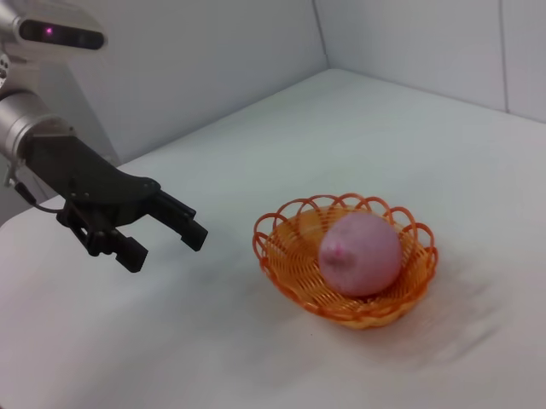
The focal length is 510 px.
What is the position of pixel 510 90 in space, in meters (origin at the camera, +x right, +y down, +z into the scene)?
(0.250, -0.124, 0.562)

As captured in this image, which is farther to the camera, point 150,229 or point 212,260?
point 150,229

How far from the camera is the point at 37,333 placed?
0.507 metres

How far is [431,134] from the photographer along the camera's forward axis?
59.3 centimetres

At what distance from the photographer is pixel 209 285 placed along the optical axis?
484mm

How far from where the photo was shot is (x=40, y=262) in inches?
24.67

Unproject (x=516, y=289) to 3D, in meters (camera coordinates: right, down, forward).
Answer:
(0.168, 0.059, 0.369)

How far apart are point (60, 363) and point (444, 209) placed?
1.206 feet

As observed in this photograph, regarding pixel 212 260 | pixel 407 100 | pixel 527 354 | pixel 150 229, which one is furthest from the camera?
pixel 407 100

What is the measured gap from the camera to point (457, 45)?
603 mm

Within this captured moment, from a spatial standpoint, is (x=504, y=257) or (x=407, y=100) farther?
(x=407, y=100)

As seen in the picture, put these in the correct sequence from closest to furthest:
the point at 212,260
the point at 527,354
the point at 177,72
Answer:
the point at 527,354, the point at 212,260, the point at 177,72

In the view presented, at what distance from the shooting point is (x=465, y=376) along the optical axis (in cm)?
32.5

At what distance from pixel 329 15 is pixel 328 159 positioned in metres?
0.329

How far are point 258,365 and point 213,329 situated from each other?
64mm

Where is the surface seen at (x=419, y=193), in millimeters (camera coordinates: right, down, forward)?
(137, -12, 504)

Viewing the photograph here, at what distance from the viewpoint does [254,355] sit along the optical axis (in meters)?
0.392

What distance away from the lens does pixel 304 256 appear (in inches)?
18.01

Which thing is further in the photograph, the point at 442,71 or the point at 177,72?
the point at 177,72

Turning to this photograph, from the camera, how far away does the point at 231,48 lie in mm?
840

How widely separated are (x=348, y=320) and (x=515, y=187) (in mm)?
216

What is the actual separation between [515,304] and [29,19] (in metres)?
0.380

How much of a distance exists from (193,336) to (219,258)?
10.2cm
